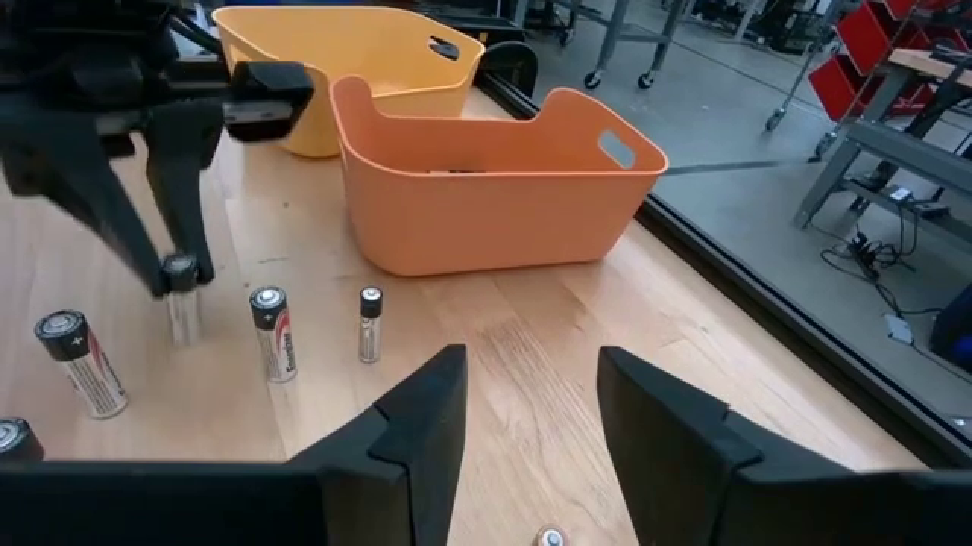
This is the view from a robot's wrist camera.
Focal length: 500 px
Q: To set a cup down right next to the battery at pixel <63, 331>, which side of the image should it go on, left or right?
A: Left.
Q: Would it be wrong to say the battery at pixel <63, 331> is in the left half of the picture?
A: No.
